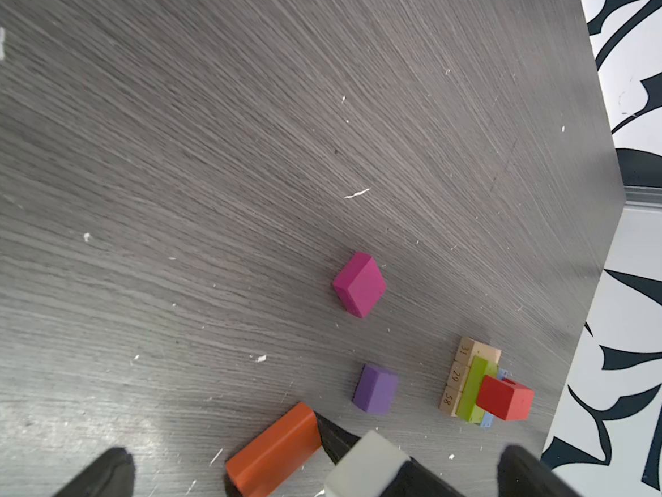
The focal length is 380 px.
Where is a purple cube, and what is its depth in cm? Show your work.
Pixel: (375, 389)
Endpoints: (368, 413), (383, 367)
Span in the image = √((383 − 368)² + (413 − 367)²) = 48 px
Actual span ≈ 3.4 cm
Distance = focal length × actual span ÷ span in the image = 380 × 3.4 ÷ 48 = 26.9 cm
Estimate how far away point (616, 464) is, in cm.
66.5
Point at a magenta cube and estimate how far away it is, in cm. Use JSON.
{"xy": [361, 284], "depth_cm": 24.9}
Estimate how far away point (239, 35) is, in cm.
18.1
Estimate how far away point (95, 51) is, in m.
0.146
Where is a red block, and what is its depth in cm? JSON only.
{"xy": [505, 397], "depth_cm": 35.4}
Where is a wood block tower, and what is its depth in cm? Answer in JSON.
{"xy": [468, 383], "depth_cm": 38.1}
